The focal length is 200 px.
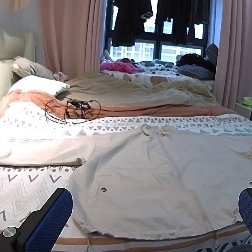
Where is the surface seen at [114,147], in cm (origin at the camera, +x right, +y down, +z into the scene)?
(-4.8, 8.5, 80.9)

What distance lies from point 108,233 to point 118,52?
9.104ft

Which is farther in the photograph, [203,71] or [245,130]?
[203,71]

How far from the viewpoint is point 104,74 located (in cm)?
194.2

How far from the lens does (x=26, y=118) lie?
104.3 centimetres

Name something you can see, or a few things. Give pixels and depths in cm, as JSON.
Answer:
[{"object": "patterned bedspread", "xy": [0, 184], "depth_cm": 52.7}, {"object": "white pillow", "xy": [39, 85], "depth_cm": 130.2}, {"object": "beige jacket", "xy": [153, 174], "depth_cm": 61.4}]

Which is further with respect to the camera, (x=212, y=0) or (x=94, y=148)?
(x=212, y=0)

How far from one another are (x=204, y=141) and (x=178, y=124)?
27.7cm

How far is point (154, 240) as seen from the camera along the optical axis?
374 mm

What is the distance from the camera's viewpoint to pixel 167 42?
282.2 cm

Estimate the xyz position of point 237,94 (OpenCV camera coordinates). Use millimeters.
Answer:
(1246, -368, 1990)

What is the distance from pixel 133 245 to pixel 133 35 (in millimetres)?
2348

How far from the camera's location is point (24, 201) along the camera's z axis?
46.6 centimetres

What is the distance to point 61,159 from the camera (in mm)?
695

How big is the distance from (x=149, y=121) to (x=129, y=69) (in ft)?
3.744

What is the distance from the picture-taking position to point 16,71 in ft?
4.519

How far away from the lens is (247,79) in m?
1.974

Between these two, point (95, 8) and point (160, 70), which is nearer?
point (95, 8)
